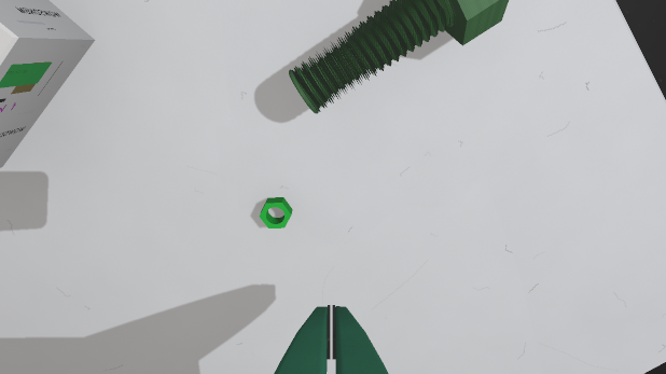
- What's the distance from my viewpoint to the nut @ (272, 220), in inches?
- 6.9in.
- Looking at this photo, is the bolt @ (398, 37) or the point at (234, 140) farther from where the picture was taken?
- The point at (234, 140).
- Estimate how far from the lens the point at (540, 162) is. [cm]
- 17.2cm.
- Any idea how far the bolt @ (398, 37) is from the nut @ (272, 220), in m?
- 0.096m.
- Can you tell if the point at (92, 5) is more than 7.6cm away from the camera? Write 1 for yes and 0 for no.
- 1
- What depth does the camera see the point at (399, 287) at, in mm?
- 194mm.
